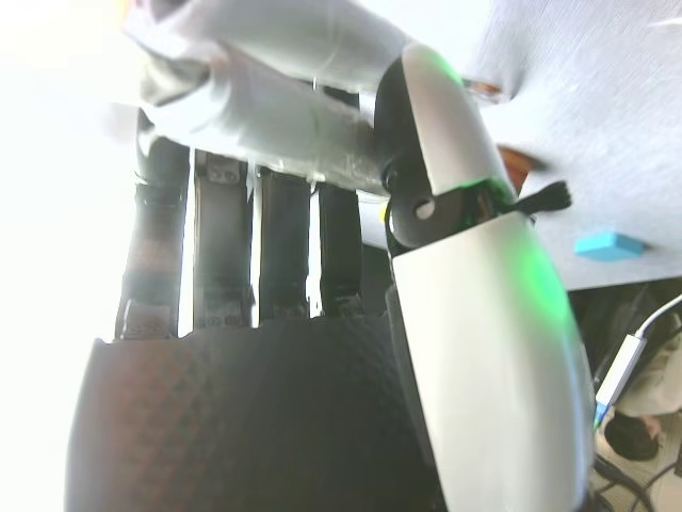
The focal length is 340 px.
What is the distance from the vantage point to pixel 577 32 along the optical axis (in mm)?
144

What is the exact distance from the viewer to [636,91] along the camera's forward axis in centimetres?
16.4

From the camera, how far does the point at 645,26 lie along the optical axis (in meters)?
0.131

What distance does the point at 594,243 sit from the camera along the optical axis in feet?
1.154

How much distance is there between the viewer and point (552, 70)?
0.170 meters

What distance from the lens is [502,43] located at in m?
0.163

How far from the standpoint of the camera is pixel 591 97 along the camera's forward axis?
0.179m

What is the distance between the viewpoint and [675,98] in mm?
160

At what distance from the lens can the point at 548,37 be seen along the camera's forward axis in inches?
5.98

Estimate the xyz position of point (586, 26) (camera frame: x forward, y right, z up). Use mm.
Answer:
(140, 107, 109)
